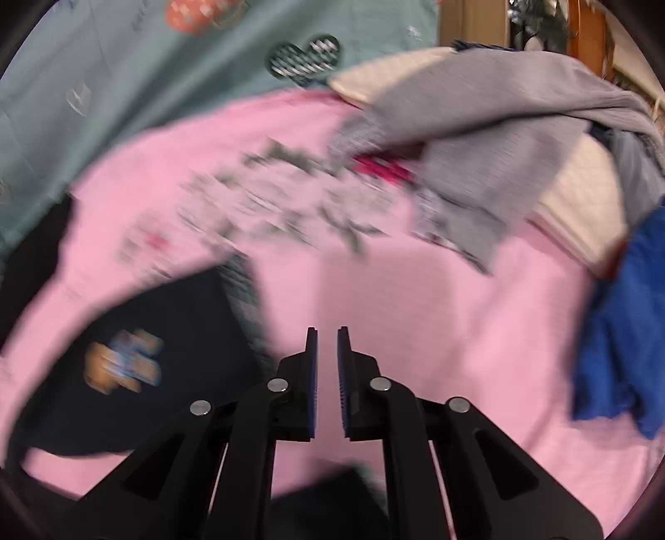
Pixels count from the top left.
Report the point-to-point distance between the point at (528, 387) and the point at (259, 57).
A. 6.2 inches
B. 22.4 inches
C. 11.8 inches
B

What is the true 3D distance from the point at (325, 371) to the point at (268, 339)?
A. 1.7 inches
B. 5.7 inches
C. 3.1 inches
D. 10.3 inches
A

Is the point at (255, 332) more than 5 inches from where the picture was taken?
A. No
B. Yes
B

How far from the camera would you say the point at (136, 287) is?
A. 25.8 inches
B. 7.3 inches
C. 13.8 inches
B

How much distance separates the camera from the point at (268, 339)?
A. 3.6 inches
B. 6.4 inches
B

Camera-to-point at (325, 371) range?
A. 5.9 inches
B. 32.5 inches
C. 10.4 inches
D. 18.3 inches
A

